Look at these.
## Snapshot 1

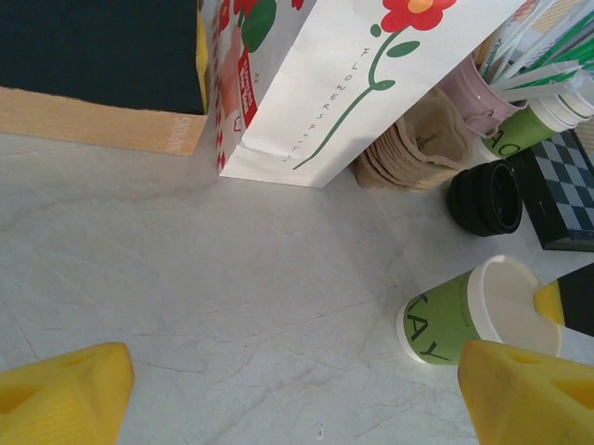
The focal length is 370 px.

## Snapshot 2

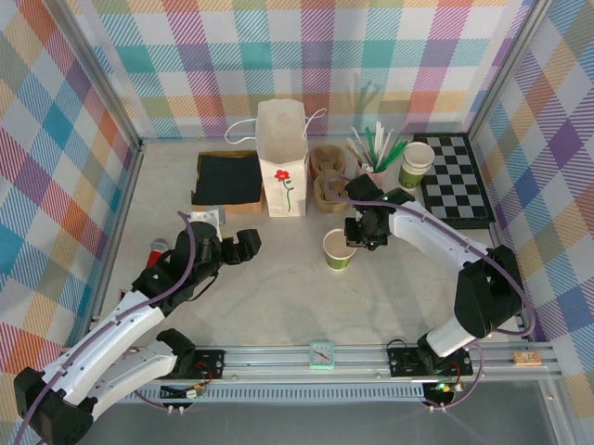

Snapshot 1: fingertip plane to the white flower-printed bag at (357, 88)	8 in
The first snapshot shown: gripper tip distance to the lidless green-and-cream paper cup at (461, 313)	9 in
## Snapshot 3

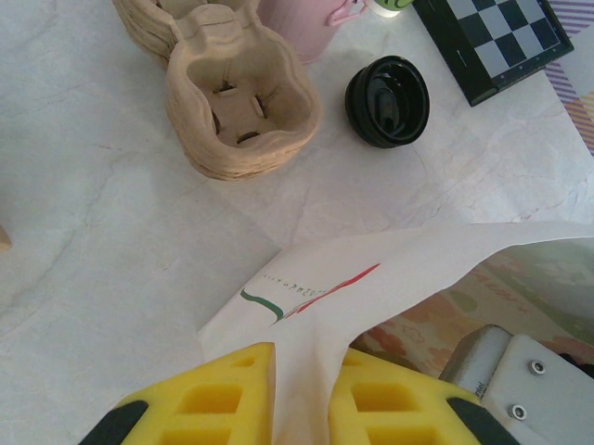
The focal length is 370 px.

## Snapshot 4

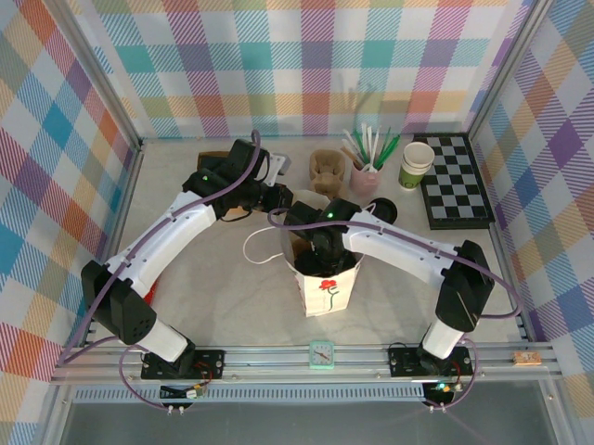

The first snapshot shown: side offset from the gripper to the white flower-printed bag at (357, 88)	right 2 in
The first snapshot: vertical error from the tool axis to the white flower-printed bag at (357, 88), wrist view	up 2 in
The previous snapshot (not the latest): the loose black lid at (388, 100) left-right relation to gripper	right
